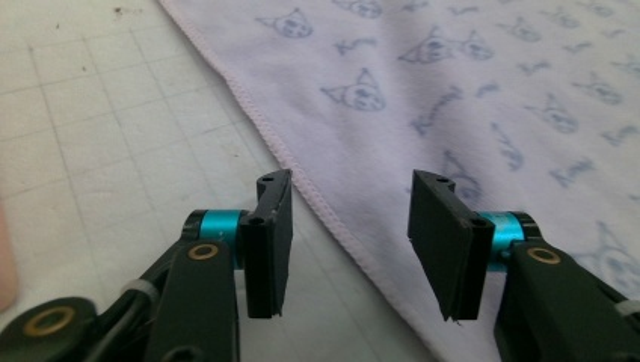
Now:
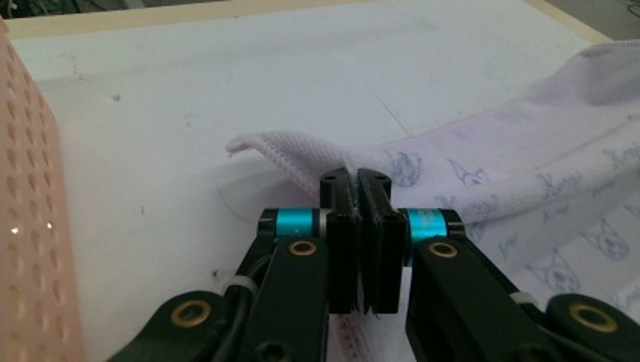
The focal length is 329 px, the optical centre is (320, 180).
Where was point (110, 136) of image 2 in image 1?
out of view
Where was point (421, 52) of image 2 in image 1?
out of view
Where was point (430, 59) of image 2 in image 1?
out of view
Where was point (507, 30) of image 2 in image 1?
out of view
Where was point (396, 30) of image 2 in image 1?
out of view
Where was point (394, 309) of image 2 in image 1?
on the gripper
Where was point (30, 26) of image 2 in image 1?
out of view
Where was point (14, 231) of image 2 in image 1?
out of view
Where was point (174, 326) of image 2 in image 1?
on the gripper
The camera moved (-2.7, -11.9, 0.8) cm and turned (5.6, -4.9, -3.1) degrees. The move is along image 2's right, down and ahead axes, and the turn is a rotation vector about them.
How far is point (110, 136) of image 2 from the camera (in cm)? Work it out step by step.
In image 1: out of view, so can't triangulate
Depth by eye ≈ 21.1 cm
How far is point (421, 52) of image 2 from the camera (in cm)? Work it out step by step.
In image 1: out of view, so can't triangulate
Depth by eye ≈ 33.0 cm
